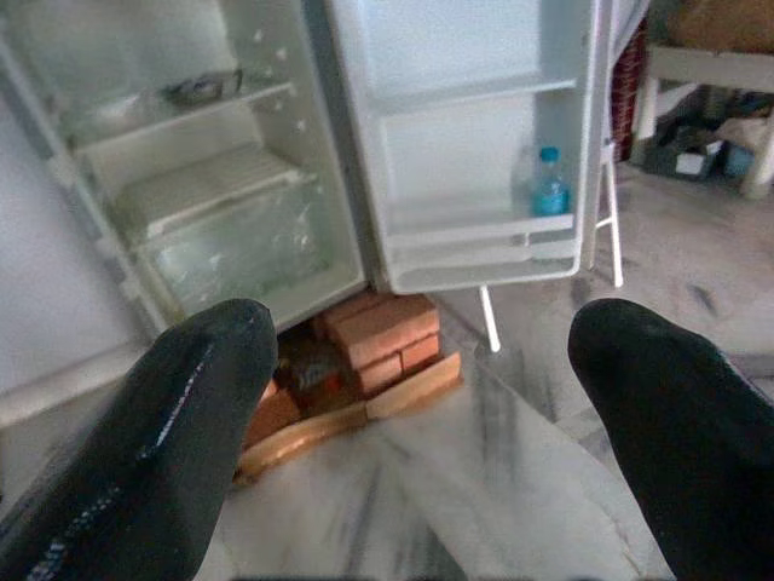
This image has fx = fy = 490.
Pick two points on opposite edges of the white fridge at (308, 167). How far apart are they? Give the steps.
True span ≈ 81.0 cm
Edges: (48, 167), (598, 167)
Apparent span = 598 - 48 = 550 px
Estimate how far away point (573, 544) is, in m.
0.79
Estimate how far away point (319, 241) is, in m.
1.03
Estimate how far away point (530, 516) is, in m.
0.83
